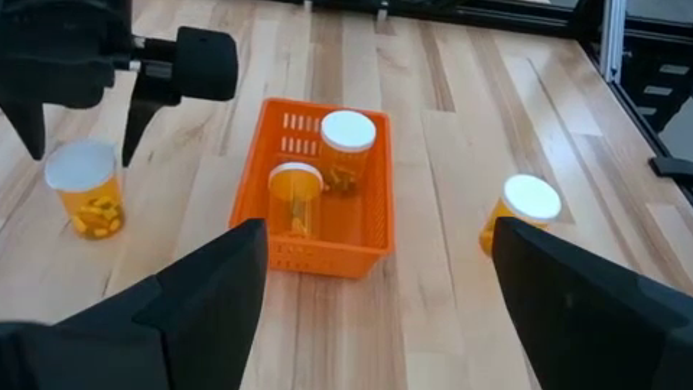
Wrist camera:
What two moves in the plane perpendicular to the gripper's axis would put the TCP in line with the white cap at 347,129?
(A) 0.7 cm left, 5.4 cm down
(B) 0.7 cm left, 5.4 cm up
A
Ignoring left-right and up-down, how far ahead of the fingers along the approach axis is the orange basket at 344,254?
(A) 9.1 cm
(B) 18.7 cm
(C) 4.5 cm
B
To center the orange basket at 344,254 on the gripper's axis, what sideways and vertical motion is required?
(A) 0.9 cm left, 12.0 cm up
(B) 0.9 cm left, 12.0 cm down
B
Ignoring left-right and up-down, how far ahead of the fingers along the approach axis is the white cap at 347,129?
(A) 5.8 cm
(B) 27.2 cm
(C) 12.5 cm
B
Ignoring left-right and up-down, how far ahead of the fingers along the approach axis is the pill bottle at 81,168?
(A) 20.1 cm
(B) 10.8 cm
A
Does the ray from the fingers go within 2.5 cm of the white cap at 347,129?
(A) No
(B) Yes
A
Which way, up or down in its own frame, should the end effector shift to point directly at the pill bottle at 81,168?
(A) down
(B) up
A
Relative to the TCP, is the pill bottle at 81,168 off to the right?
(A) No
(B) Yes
A
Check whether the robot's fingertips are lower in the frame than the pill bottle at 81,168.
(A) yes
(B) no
A
